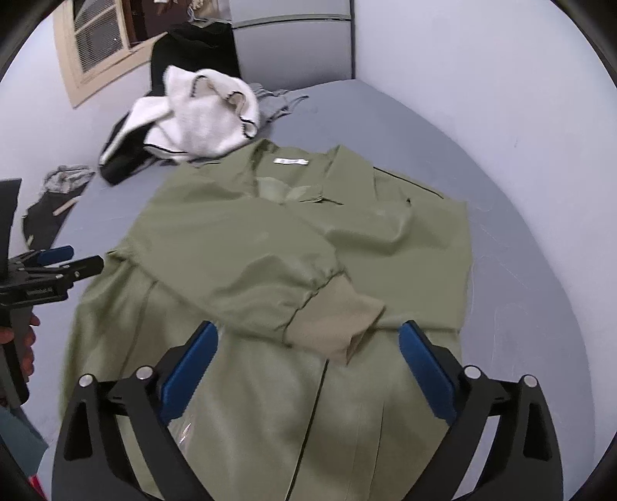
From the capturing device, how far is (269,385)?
0.669 feet

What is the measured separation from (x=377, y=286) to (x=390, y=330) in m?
0.054

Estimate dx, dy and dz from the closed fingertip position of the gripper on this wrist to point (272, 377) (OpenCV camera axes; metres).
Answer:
(-0.035, 0.081, 0.080)

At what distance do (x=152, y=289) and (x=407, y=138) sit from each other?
0.561 m

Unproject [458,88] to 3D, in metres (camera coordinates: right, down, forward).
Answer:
(0.356, -0.395, 0.362)

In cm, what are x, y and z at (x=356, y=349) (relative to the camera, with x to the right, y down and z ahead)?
(5.0, 9.3, 22.0)

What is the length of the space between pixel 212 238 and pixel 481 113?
1.884 feet

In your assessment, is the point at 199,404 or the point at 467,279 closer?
the point at 199,404

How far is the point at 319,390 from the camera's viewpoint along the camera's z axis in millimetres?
200

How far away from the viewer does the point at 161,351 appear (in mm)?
221

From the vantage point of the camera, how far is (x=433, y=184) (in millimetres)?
356

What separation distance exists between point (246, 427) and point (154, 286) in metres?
0.218

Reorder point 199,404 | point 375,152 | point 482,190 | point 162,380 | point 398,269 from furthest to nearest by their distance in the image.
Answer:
point 375,152 → point 482,190 → point 398,269 → point 199,404 → point 162,380

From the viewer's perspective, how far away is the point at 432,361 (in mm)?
75

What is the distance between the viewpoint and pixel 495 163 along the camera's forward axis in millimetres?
349

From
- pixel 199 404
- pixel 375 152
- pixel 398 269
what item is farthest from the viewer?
pixel 375 152

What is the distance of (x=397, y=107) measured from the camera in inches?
21.77

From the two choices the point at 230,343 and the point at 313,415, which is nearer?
the point at 313,415

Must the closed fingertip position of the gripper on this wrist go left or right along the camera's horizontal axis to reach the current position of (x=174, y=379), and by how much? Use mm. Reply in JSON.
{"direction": "left", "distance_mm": 47}

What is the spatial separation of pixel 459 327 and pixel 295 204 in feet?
0.856

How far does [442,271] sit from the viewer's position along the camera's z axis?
0.838 ft

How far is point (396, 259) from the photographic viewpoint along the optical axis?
276 mm

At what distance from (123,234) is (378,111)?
26.76 inches

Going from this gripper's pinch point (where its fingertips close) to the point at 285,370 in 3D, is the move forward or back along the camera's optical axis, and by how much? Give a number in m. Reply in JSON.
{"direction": "forward", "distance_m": 0.083}

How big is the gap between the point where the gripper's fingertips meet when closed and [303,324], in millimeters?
88

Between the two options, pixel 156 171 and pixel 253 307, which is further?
pixel 156 171

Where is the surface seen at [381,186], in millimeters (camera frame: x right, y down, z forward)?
(120, -113, 356)
